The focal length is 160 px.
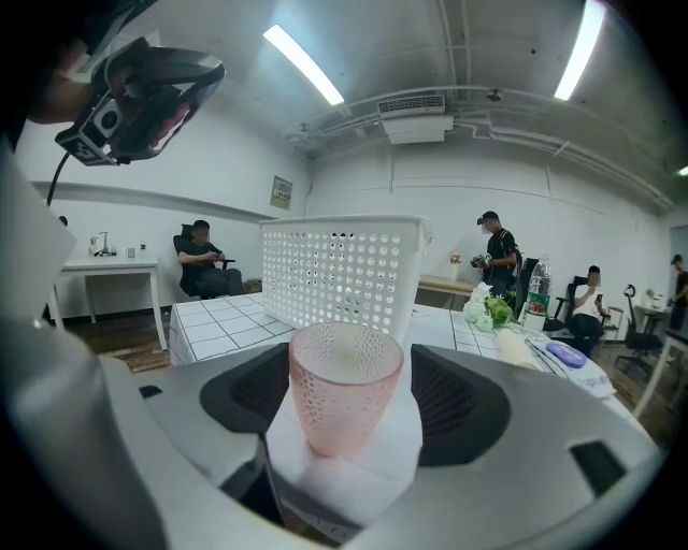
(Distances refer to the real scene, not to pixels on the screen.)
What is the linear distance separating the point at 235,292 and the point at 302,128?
8.853 feet

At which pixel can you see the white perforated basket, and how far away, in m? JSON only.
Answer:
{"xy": [338, 273], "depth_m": 0.255}

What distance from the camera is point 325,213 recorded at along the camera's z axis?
3.232m

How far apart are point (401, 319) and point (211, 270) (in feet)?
6.840

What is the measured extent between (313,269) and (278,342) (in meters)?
0.144

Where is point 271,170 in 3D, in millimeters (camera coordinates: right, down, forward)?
(-1383, -1834, 2529)

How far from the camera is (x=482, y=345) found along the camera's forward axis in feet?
0.940

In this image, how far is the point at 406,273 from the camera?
0.677 ft

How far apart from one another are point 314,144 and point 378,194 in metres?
1.799

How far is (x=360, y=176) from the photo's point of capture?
2816 millimetres

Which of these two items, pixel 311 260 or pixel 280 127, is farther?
pixel 280 127

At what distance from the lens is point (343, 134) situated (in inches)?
108.09

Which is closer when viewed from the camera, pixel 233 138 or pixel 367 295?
pixel 367 295

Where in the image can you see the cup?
(345, 381)

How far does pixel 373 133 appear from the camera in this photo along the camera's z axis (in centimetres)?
253.0

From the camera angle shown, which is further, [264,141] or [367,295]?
[264,141]

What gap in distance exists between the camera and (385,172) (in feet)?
8.519

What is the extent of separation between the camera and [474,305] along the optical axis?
1.308 ft

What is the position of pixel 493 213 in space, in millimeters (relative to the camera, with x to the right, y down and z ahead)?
(1736, -680, 1472)
